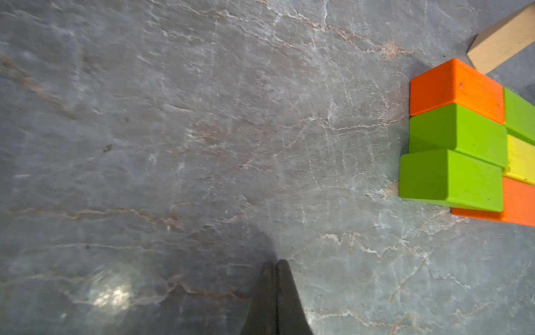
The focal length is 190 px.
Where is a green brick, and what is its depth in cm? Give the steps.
Location: (452, 128)
Edges: (457, 151), (464, 107)
Size in pixels = √((464 − 457)² + (151 − 107)²) = 45 px
Actual size ≈ 3.0 cm
Depth = focal length × actual size / size in pixels = 190 × 3.0 / 45 = 12.7 cm
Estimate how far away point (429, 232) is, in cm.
14.3
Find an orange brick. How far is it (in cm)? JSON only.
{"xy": [452, 83], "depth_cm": 12.2}
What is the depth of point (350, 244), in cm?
11.8
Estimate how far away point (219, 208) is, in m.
0.09
